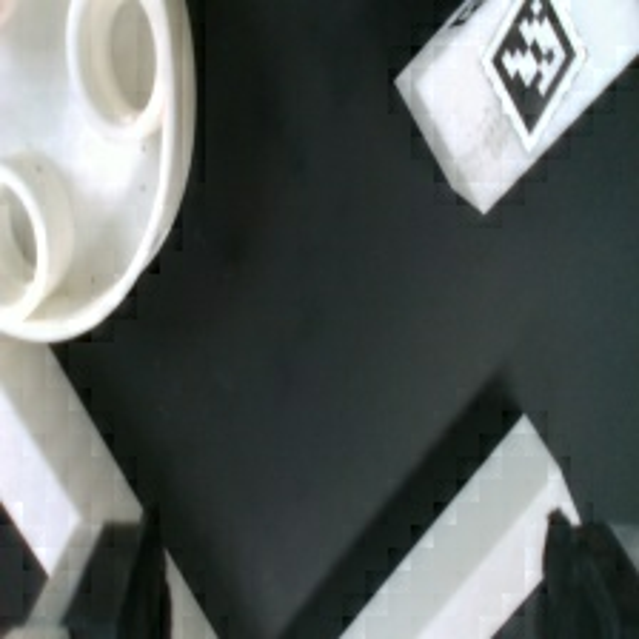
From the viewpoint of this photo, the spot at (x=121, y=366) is 8 inches away.
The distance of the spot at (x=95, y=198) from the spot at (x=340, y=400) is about 4 inches.
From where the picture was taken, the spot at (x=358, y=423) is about 8 inches away.
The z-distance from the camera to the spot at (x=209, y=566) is 8 inches.
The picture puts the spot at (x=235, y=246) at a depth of 7 inches.
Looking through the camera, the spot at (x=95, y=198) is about 7 inches away.
